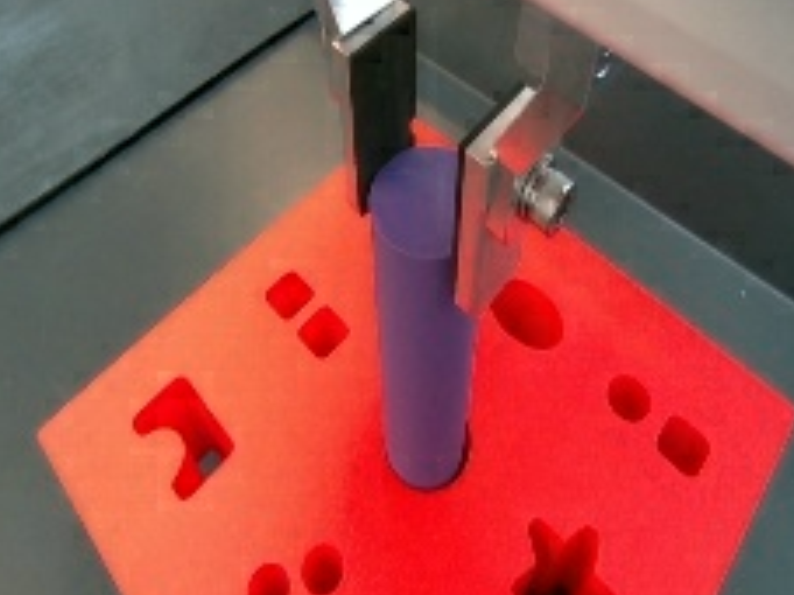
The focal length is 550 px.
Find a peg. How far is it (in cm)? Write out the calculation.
Location: (417, 351)
Edges: (380, 321), (471, 315)
Apparent span = √((471 − 380)² + (321 − 315)²) = 91 px
Actual span ≈ 2.6 cm
Distance = focal length × actual span / apparent span = 550 × 2.6 / 91 = 15.7 cm
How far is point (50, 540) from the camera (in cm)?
25.6
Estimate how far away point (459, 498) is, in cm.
21.0
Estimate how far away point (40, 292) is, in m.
0.33
